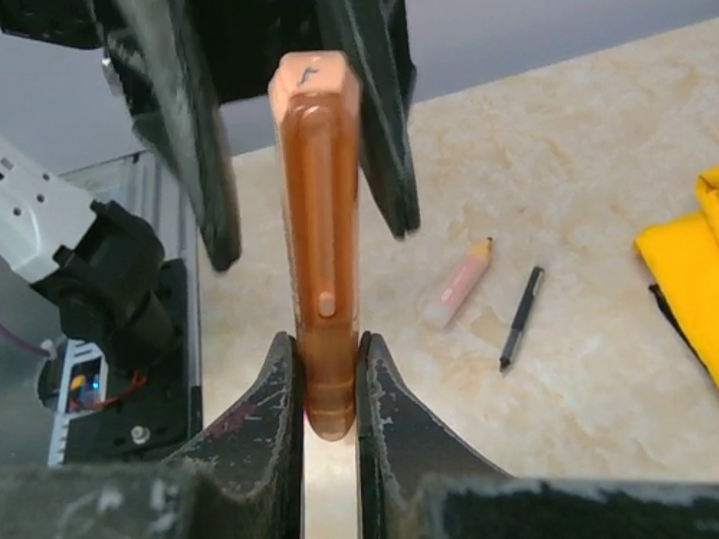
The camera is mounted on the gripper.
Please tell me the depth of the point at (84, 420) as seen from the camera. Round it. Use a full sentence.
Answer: Relative to the camera, the point at (84, 420) sits at a depth of 51 cm.
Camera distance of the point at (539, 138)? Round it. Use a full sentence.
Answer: Along the camera's viewing axis, the point at (539, 138) is 64 cm out.
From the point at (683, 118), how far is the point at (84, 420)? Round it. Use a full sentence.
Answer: The distance separating the point at (683, 118) and the point at (84, 420) is roughly 63 cm.
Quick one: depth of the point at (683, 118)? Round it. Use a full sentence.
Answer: The point at (683, 118) sits 62 cm from the camera.
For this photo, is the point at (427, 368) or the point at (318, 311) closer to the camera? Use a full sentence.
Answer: Checking the point at (427, 368) against the point at (318, 311), the one with less depth is the point at (318, 311).
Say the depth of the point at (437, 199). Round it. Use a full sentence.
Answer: The point at (437, 199) has a depth from the camera of 61 cm.
